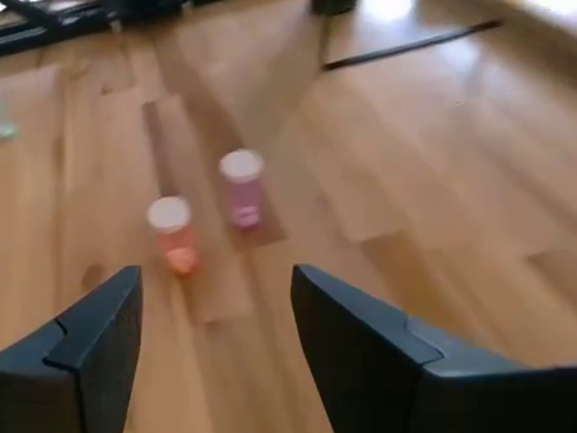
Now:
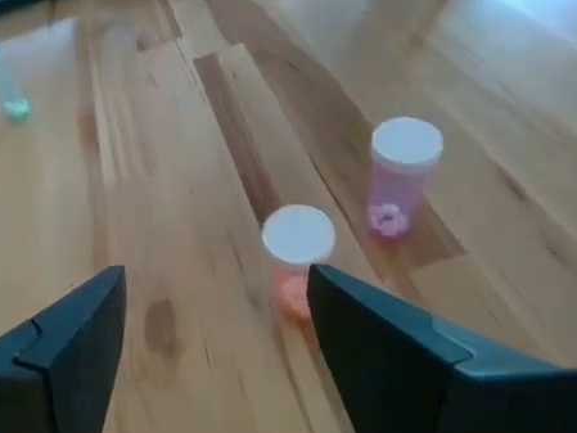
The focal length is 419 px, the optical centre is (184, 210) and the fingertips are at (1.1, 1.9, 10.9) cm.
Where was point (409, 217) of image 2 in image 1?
[258, 215]
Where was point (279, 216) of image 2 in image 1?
[157, 205]
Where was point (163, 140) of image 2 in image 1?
[112, 160]
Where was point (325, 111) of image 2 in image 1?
[224, 147]
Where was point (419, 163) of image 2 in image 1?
[244, 178]
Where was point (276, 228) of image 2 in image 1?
[157, 210]
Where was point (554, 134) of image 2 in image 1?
[357, 169]
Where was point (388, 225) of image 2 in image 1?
[244, 220]
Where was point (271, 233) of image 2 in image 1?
[152, 215]
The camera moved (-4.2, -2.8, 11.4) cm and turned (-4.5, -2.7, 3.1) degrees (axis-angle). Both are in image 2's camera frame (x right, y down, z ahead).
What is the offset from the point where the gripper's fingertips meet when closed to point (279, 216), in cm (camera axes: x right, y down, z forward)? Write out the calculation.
Same point in image 1: (157, 205)
Lens distortion: small
With the camera's turn undone = (157, 205) rotated by (4.5, 2.7, -3.1) degrees = (176, 173)
Shift in x = 176 - 279 = -103 px
Pixels from centre = 176 - 184 = -8 px
Depth = (focal length · move right - pixels from centre · move ahead) / shift = (419 · (-4.2) - (-8) · 11.4) / (-103) = (-1759.8 - (-91.2)) / (-103) = -1668.6 / (-103) = 16.2 cm
Right of the camera = (x - centre x) · depth / focal length = (279 - 184) · 16.2 / 419 = 3.7 cm
Down from the camera = (y - centre y) · depth / focal length = (216 - 210) · 16.2 / 419 = 0.2 cm
From the fingertips = (right, down, depth) - fingertips = (3.7, 0.2, 16.2) - (1.1, 1.9, 10.9) = (2.6, -1.7, 5.3) cm
Between the fingers? no
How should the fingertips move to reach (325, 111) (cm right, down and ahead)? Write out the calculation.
Same point in image 1: (224, 147)
Lens distortion: small
With the camera's turn undone = (224, 147) rotated by (4.5, 2.7, -3.1) degrees = (240, 110)
Shift in x = 240 - 325 = -85 px
Pixels from centre = 240 - 184 = 56 px
Depth = (focal length · move right - pixels from centre · move ahead) / shift = (419 · (-4.2) - 56 · 11.4) / (-85) = (-1759.8 - 638.4) / (-85) = -2398.2 / (-85) = 28.2 cm
Right of the camera = (x - centre x) · depth / focal length = (325 - 184) · 28.2 / 419 = 9.5 cm
Down from the camera = (y - centre y) · depth / focal length = (111 - 210) · 28.2 / 419 = -6.7 cm
From the fingertips = (right, down, depth) - fingertips = (9.5, -6.7, 28.2) - (1.1, 1.9, 10.9) = (8.4, -8.6, 17.3) cm
Between the fingers? no
